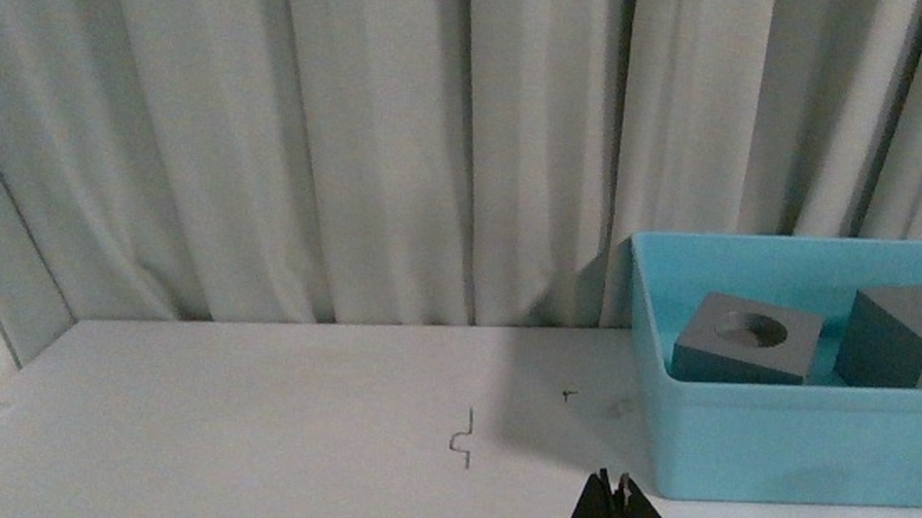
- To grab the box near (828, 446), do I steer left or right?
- right
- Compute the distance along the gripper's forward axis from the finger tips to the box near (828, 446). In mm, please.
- ~258 mm
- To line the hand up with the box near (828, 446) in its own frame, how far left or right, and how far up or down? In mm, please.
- 180 mm to the right and 205 mm down
